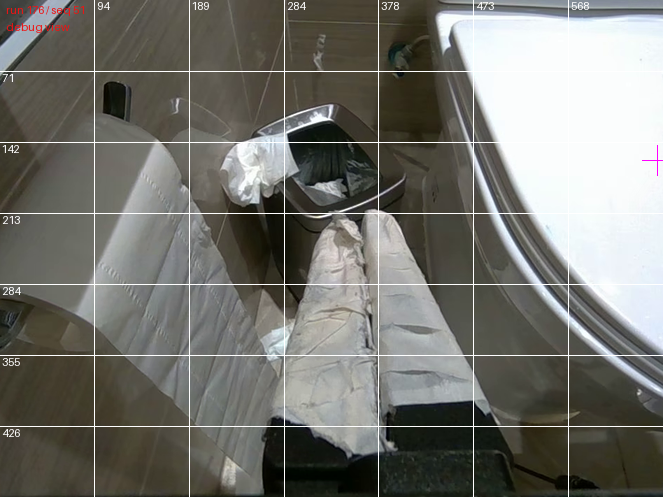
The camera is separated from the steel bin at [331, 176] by 83.3 cm.
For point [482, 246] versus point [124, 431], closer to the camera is point [124, 431].
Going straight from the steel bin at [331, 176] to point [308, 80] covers 38.3 cm.
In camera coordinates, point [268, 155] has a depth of 65.2 cm.
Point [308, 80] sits 109.4 cm from the camera.
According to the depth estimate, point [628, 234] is 38.9 cm from the camera.
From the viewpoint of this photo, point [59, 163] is 20.8 cm away.
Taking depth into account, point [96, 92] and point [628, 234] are 43.6 cm apart.
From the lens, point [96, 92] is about 31.9 cm away.
